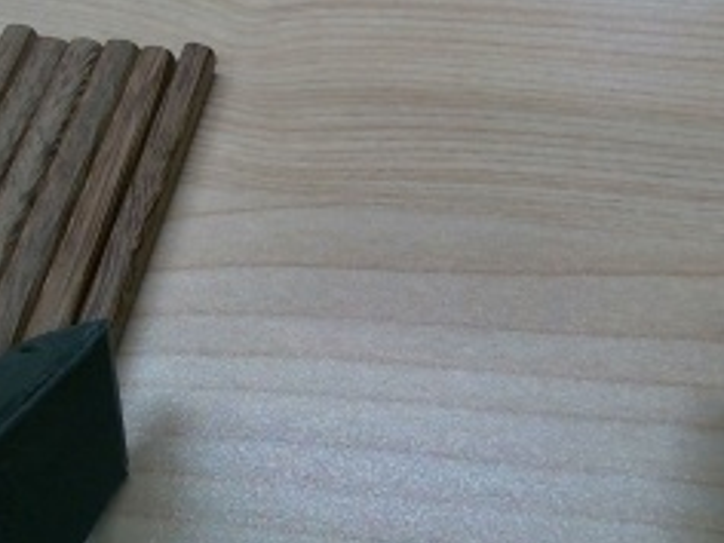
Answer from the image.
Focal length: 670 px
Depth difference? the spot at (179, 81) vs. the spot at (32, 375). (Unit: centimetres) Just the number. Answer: 5.6
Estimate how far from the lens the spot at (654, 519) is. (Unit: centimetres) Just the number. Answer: 9.1
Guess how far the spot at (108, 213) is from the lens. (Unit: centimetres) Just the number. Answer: 11.1
